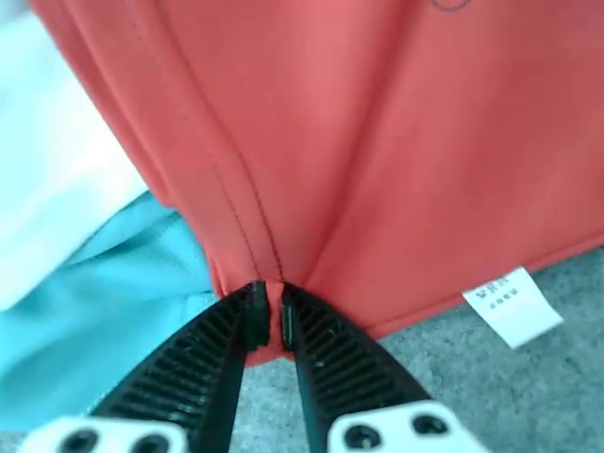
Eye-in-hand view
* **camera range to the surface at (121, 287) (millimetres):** 130
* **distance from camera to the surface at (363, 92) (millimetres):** 119
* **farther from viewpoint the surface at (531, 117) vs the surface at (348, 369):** surface at (531, 117)
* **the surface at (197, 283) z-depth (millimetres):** 133
